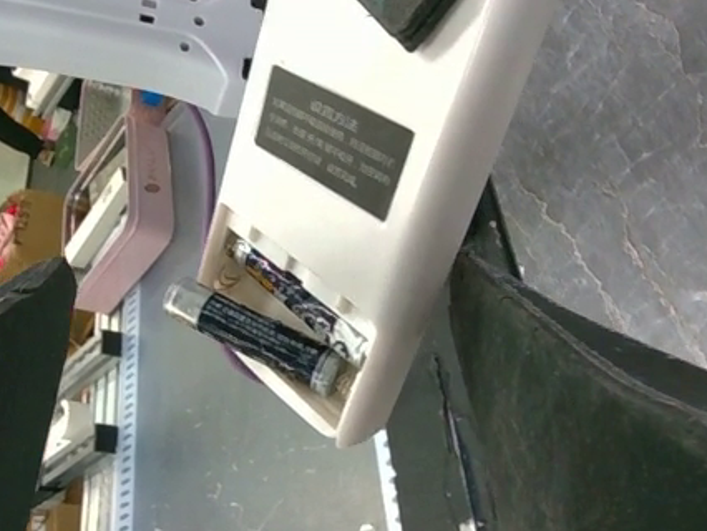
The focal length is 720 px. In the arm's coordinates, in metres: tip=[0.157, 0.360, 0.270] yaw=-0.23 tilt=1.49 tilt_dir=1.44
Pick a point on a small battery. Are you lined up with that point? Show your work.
Small battery: at (241, 327)
Where the gripper would land, going straight down: (274, 275)
Error right in the picture ≈ -0.012 m
Error up in the picture ≈ -0.008 m
Picture right, in the arm's axes = (cos(yaw), sin(yaw)) = (cos(-0.23), sin(-0.23)) = (0.974, -0.228)
Picture up, in the arm's axes = (-sin(yaw), cos(yaw)) = (0.228, 0.974)
Move = error right × picture right + error up × picture up = -0.012 × (0.974, -0.228) + (-0.008) × (0.228, 0.974) = (-0.014, -0.005) m
Goal = tip + move = (0.157, 0.360) + (-0.014, -0.005) = (0.143, 0.355) m
Distance to move = √((-0.014)² + (-0.005)²) = 0.015 m
Lined up (within 0.02 m)? 0.015 < 0.02, so yes
